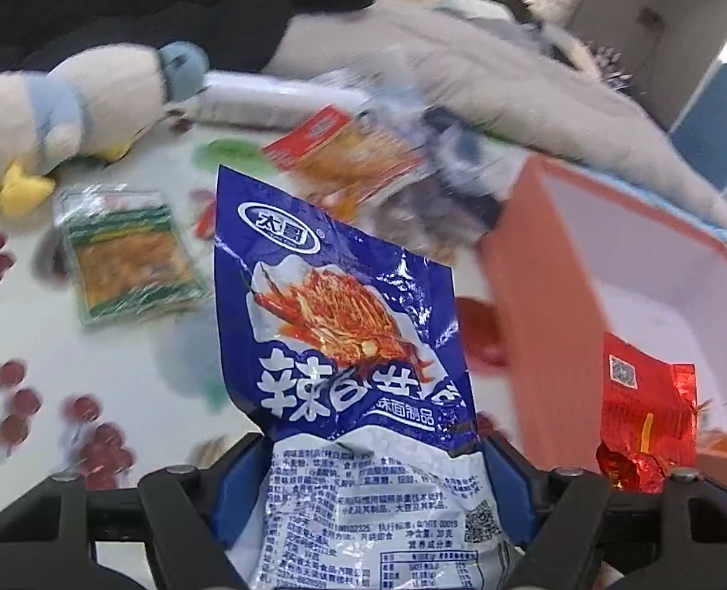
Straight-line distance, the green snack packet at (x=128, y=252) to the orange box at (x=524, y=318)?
approximately 31.7 cm
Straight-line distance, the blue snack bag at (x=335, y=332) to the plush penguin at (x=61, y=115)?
approximately 35.2 cm
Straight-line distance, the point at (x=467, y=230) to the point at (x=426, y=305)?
approximately 40.8 cm
